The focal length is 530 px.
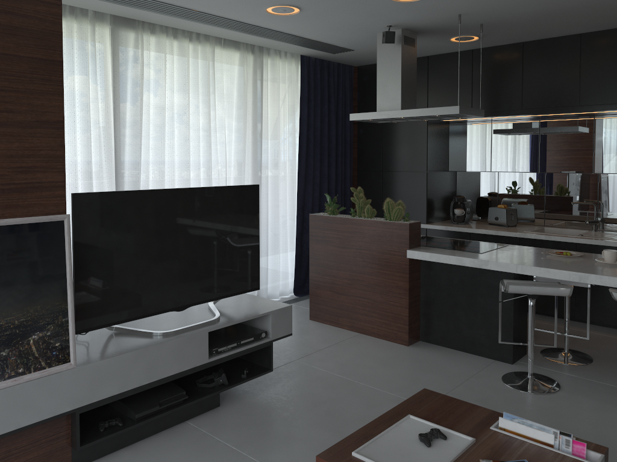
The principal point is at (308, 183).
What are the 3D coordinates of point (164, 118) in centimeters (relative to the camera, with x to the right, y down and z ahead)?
(-120, -55, 443)

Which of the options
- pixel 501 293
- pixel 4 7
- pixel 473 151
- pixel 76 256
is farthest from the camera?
pixel 473 151

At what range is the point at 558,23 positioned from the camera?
429cm

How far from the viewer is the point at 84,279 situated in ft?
8.71

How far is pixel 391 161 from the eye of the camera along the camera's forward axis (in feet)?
19.6

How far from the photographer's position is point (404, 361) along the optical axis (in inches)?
151

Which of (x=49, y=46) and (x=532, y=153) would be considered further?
(x=532, y=153)

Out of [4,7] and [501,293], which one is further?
[501,293]

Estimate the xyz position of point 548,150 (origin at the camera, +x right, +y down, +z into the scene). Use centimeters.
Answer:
(238, -33, 530)

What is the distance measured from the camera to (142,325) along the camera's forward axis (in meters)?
3.05

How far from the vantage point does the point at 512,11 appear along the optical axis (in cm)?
394

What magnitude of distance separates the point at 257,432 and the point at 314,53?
150 inches

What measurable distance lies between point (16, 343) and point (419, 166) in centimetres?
434

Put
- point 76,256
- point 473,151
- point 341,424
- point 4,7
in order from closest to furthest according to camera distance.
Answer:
point 4,7, point 76,256, point 341,424, point 473,151

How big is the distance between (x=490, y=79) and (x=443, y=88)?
0.50 meters

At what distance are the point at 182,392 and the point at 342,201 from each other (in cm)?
360

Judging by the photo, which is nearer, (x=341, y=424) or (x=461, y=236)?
(x=341, y=424)

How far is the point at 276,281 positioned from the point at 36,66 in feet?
11.9

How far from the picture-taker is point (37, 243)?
2.33m

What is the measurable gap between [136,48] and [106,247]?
2.09m

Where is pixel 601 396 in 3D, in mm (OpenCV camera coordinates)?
(1798, 1306, 3264)

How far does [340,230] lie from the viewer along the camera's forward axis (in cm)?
455

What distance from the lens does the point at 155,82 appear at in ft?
14.5
